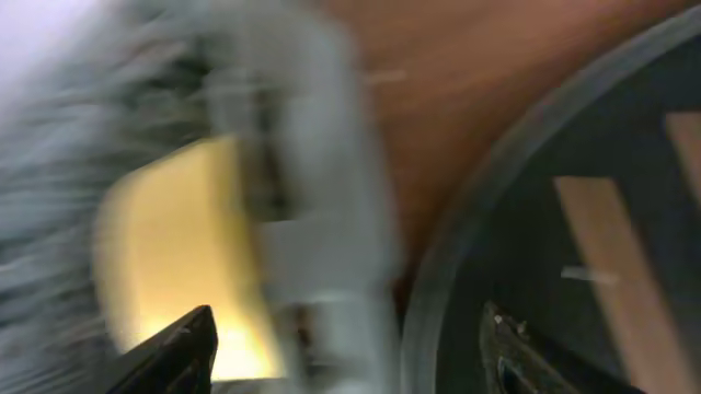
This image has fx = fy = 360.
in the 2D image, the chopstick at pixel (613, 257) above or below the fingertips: above
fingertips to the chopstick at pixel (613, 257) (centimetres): 13.1
